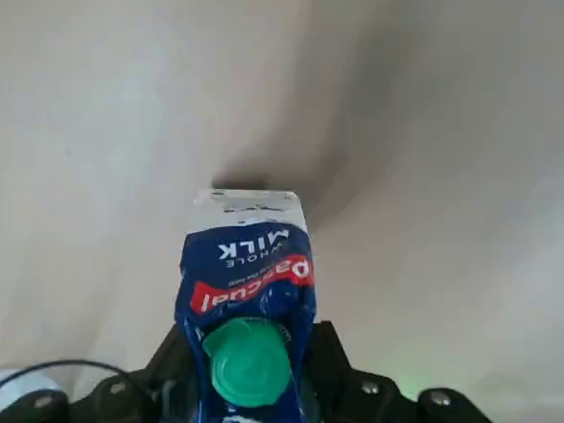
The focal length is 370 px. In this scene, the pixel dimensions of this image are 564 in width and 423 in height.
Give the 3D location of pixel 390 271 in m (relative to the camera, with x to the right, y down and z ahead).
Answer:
(0.107, 0.060, 0.364)

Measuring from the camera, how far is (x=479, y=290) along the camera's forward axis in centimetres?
37.9

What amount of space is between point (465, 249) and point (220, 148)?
9.97 inches

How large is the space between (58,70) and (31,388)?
306 mm

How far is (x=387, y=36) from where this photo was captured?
0.29m

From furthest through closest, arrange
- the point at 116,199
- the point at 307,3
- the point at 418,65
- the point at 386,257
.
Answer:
the point at 386,257 → the point at 116,199 → the point at 418,65 → the point at 307,3

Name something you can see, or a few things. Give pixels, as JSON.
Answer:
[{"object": "green cap", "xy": [248, 355]}]

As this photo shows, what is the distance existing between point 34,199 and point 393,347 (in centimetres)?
37.9

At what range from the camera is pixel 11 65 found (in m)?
0.28

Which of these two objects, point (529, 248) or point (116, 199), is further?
point (529, 248)

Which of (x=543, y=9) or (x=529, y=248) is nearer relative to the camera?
(x=543, y=9)

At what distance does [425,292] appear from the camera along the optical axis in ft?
1.23

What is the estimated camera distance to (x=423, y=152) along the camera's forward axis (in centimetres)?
32.4

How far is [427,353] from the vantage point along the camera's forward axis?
403mm

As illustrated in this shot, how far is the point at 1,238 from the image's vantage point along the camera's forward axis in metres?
0.33

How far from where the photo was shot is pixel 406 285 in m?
0.37

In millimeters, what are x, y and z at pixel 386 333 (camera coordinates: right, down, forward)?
(110, 129, 390)

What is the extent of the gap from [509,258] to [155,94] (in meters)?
0.36
